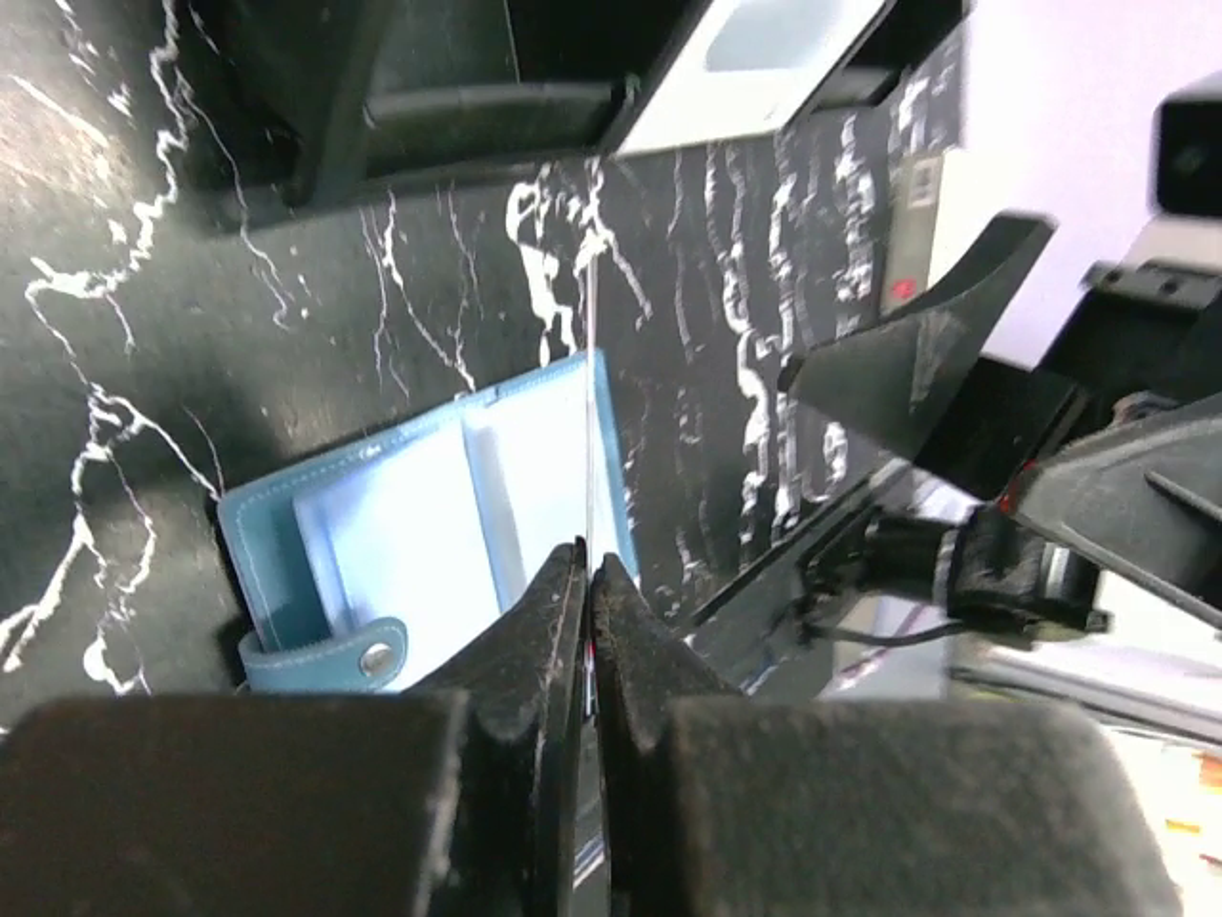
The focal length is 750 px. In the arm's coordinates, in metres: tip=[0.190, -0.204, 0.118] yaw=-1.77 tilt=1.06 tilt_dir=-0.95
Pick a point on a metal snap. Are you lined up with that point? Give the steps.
Metal snap: at (377, 660)
Spot straight below the gripper: (345, 496)
Error right in the picture ~ 0.000 m
Error up in the picture ~ -0.044 m
Picture right, in the arm's axes = (cos(yaw), sin(yaw)) = (cos(-1.77), sin(-1.77)) = (-0.198, -0.980)
Picture up, in the arm's axes = (-sin(yaw), cos(yaw)) = (0.980, -0.198)
Move = error right * picture right + error up * picture up = 0.000 * (-0.198, -0.980) + (-0.044) * (0.980, -0.198) = (-0.043, 0.009) m
Goal = tip + move = (0.190, -0.204) + (-0.043, 0.009) = (0.147, -0.195) m
Distance to move = sqrt((-0.043)**2 + 0.009**2) = 0.044 m
Lined up (within 0.02 m)? 0.044 >= 0.02, so no
